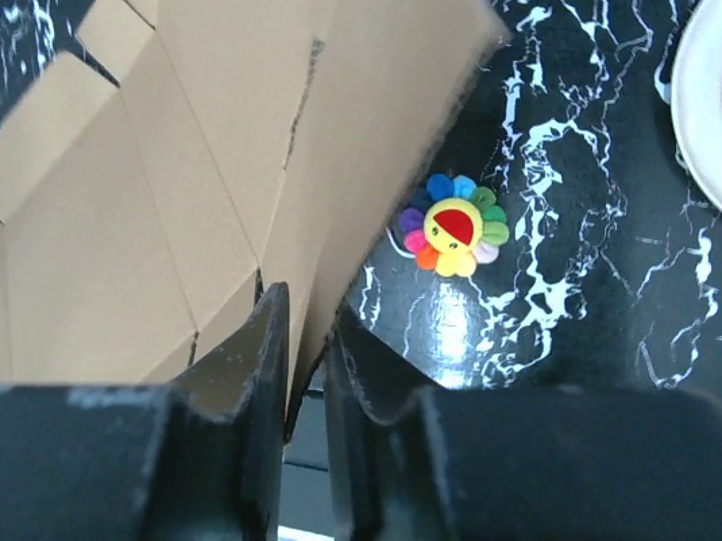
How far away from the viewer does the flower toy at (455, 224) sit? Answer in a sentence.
I'd estimate 36.6 cm.
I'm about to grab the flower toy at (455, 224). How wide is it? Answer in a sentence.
I'd say 6.8 cm.
